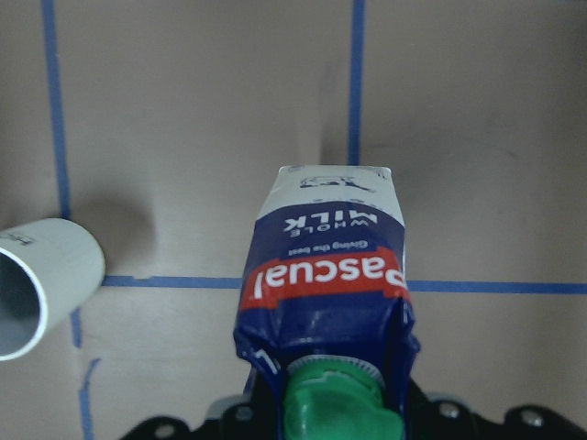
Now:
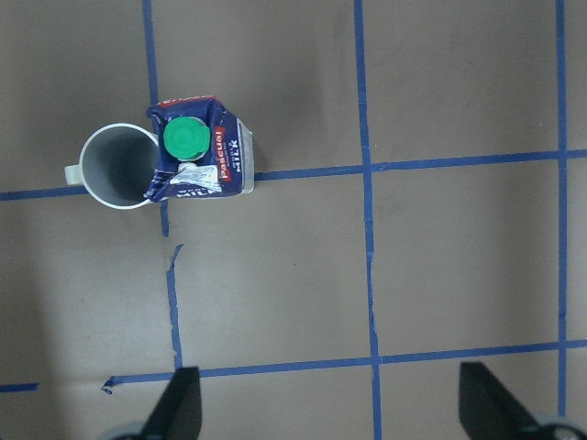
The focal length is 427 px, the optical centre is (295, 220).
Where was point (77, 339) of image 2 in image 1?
out of view
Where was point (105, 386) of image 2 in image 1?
out of view
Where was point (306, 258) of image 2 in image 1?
hidden
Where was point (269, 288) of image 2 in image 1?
hidden
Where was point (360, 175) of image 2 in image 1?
hidden
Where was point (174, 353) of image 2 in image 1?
out of view
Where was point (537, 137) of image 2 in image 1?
out of view
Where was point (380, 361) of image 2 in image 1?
out of view
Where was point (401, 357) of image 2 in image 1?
out of view
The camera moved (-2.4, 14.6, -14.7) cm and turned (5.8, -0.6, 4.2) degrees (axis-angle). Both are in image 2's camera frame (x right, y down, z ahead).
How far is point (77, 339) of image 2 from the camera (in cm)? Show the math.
In image 1: out of view, so can't triangulate
Depth ≈ 52.7 cm
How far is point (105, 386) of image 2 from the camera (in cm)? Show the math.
In image 1: out of view, so can't triangulate
Depth ≈ 53.3 cm
